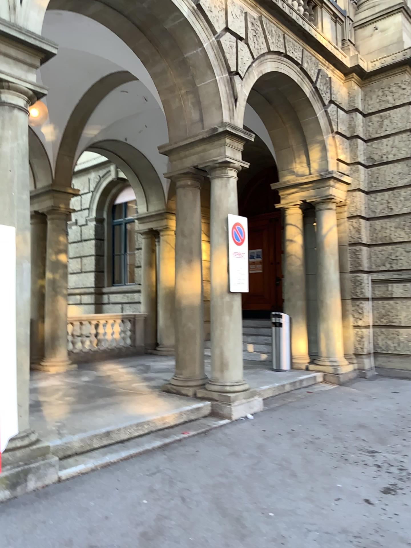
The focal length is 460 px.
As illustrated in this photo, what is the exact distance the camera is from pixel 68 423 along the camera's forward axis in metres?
4.62

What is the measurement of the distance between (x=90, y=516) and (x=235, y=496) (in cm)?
107

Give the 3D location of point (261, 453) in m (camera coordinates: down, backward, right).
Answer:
(1.75, -4.28, 0.53)

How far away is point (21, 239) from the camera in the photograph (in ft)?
12.2

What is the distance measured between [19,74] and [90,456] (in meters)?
3.42

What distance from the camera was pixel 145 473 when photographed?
3869 mm

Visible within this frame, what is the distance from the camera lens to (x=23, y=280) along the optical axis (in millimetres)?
3732

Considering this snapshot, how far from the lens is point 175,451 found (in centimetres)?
436

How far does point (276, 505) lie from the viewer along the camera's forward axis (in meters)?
3.32

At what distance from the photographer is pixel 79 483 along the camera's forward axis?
3.66 m

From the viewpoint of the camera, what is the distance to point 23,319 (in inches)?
147

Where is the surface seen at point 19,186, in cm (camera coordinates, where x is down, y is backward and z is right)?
(-68, -378, -154)

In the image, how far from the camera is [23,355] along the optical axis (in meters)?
3.72

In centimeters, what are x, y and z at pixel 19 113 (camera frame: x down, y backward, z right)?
(-131, -388, -158)
